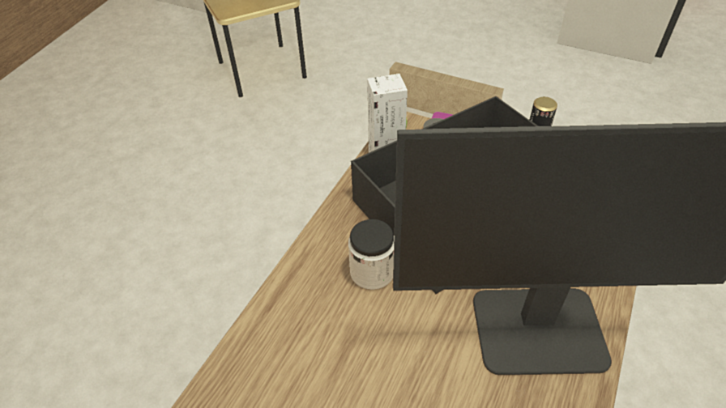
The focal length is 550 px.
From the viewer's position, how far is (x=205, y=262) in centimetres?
223.9

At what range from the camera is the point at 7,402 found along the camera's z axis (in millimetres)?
1852

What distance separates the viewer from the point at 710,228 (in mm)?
780

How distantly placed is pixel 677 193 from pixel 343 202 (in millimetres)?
677

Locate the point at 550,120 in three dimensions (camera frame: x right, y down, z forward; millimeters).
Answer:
(425, -190, 1242)

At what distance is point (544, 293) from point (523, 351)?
4.64 inches

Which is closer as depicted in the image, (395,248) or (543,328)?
(395,248)

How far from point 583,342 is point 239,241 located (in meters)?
1.63

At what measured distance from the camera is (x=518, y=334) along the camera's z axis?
977 mm

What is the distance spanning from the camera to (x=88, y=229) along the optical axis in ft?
7.80

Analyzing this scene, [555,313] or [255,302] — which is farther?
[255,302]

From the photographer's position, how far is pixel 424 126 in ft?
4.48

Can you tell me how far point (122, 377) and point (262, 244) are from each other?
71.7cm

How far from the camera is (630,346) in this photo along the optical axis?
194.0 cm

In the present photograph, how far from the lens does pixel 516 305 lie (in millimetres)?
1018

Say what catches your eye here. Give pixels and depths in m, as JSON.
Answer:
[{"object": "box", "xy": [386, 109], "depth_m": 1.172}, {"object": "jar", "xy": [371, 253], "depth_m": 0.980}, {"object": "monitor", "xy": [557, 227], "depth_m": 0.775}]

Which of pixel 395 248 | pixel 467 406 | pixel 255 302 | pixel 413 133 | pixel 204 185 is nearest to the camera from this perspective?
pixel 413 133

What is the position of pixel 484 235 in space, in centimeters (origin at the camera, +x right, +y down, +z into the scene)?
(17.4, 4.6, 78.8)
